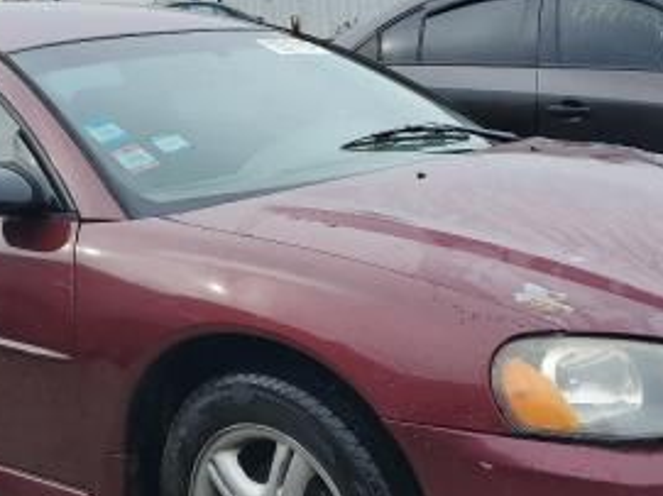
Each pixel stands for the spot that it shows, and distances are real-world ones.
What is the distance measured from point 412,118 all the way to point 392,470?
1.57 metres

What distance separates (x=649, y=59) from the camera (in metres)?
6.06

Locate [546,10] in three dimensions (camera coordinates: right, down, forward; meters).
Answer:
(1.01, -1.11, 6.37)

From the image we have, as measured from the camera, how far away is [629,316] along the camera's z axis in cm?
240

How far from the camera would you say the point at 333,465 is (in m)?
2.49

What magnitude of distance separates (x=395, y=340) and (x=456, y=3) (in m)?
4.51

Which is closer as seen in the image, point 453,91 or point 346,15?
point 453,91

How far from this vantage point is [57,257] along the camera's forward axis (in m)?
2.96

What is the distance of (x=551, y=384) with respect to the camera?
2324 millimetres

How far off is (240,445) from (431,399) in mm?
513

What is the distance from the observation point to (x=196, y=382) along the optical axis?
9.29 feet

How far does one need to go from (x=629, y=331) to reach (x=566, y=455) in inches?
10.4

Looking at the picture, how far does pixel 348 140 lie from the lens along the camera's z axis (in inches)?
138

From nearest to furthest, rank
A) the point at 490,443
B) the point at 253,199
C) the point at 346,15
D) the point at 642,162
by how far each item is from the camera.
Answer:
1. the point at 490,443
2. the point at 253,199
3. the point at 642,162
4. the point at 346,15

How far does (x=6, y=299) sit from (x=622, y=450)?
4.91 ft

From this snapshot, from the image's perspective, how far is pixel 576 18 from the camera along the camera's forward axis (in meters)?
6.30

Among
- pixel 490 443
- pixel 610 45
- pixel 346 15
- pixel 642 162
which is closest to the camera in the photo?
pixel 490 443

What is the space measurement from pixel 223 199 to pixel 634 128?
3.34 meters

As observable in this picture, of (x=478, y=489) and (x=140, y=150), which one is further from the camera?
(x=140, y=150)

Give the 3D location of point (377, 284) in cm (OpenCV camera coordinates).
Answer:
(9, 7, 252)

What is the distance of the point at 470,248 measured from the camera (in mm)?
2631

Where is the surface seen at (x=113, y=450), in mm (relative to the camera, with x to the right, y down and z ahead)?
(-485, 452, 2897)

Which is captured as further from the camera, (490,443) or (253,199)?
(253,199)
